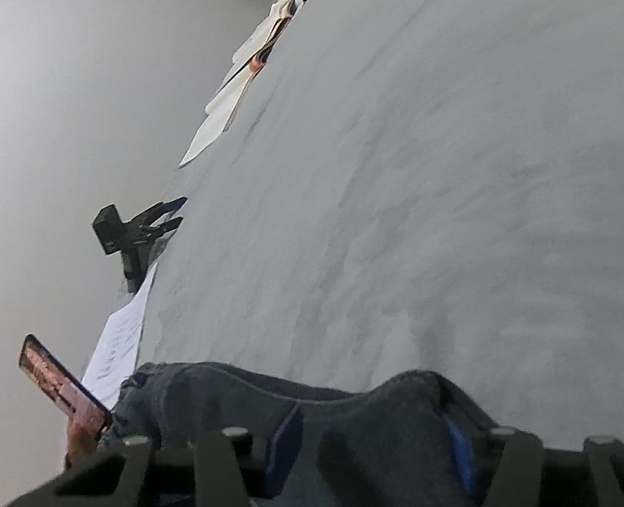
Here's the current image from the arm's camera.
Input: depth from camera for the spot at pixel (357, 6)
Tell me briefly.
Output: From the viewpoint of this photo, the spot at pixel (357, 6) is 57.9 cm away.
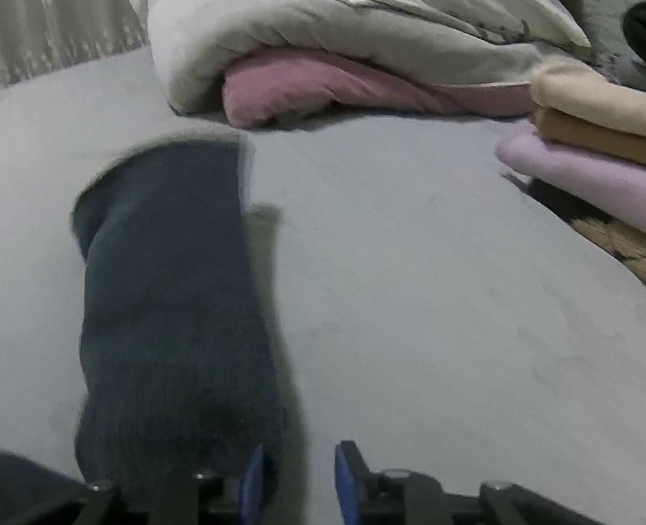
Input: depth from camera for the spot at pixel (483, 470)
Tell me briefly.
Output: From the viewpoint of this photo, the spot at pixel (483, 470) is 17.1 cm away.
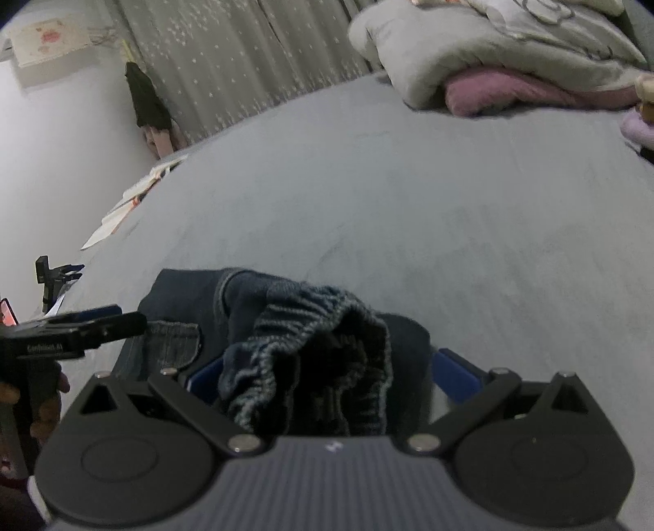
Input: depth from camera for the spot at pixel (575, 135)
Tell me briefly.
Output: From the viewpoint of this photo, the spot at pixel (575, 135) is 28.7 cm away.
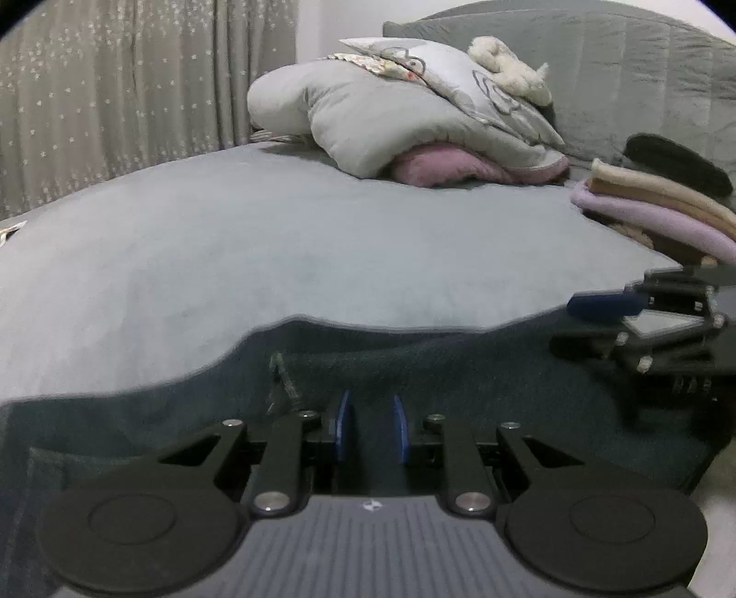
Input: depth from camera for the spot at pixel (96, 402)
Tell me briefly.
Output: From the viewpoint of this photo, the spot at pixel (96, 402) is 14.4 cm away.
